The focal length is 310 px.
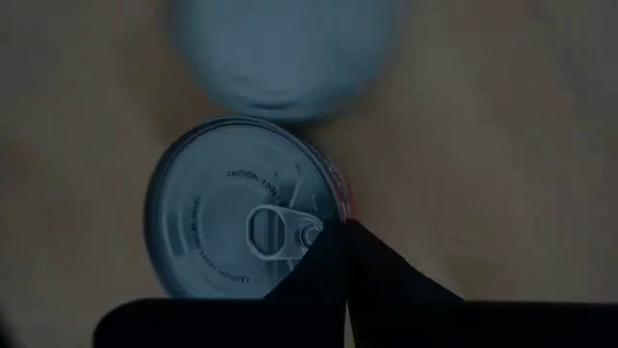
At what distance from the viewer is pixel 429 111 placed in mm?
139

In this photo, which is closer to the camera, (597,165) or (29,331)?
(597,165)

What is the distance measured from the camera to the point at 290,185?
12.2 centimetres

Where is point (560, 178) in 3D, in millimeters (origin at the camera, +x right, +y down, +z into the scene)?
(106, 1, 133)

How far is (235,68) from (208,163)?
0.140 ft

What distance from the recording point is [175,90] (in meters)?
0.157

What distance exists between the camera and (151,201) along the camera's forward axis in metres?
0.132

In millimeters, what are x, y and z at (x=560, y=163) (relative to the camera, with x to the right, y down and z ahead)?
(106, -5, 132)

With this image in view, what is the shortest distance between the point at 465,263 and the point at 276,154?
3.91 inches

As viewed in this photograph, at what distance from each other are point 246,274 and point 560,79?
0.501ft

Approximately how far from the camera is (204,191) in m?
0.129

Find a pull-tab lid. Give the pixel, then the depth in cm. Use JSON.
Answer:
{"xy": [246, 223], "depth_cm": 12.5}

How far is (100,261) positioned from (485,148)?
207 millimetres

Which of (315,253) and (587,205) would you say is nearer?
(315,253)

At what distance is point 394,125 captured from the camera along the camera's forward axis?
14.2 cm

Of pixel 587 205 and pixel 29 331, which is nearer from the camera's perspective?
pixel 587 205

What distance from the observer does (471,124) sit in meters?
0.136

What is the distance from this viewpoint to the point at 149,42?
15.7 centimetres
